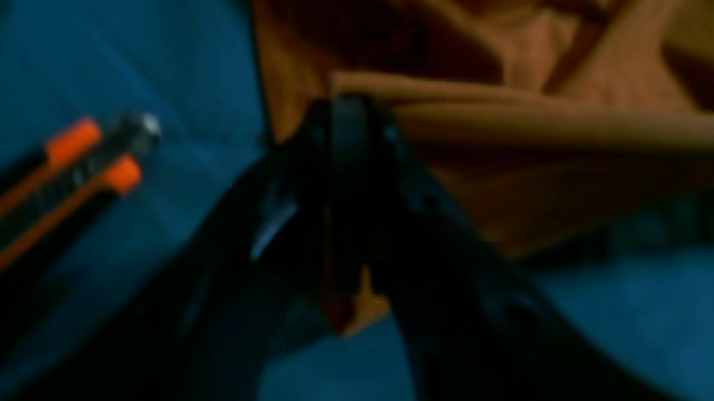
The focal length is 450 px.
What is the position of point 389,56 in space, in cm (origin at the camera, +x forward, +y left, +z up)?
(23.0, -1.7, 7.5)

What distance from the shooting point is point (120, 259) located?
0.582 feet

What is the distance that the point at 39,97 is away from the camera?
0.176m

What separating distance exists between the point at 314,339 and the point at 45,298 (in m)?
0.105

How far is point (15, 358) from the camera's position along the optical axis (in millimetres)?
161

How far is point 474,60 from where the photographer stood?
0.753 feet

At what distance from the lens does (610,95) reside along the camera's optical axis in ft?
0.882

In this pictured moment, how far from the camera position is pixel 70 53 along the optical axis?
0.597ft

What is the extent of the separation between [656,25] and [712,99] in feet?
0.199

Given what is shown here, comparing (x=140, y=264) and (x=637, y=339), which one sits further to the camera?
(x=637, y=339)

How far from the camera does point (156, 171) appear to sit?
18.7 cm

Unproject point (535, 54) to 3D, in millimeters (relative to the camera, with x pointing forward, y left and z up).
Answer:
(254, -101, 83)

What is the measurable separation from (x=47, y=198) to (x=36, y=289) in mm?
35

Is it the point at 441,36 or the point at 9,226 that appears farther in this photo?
the point at 441,36

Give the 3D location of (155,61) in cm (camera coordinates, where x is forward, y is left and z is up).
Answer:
(19.4, 8.9, 6.1)

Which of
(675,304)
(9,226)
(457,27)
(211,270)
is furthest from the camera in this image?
(675,304)

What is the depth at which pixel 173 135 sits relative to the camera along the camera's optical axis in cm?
19.1

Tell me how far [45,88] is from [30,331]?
0.094 meters

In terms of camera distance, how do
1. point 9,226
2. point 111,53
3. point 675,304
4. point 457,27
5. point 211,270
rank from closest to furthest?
point 211,270, point 9,226, point 111,53, point 457,27, point 675,304

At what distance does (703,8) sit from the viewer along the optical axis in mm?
285

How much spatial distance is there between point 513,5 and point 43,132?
236mm

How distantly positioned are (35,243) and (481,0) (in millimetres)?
231

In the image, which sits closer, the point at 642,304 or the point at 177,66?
the point at 177,66
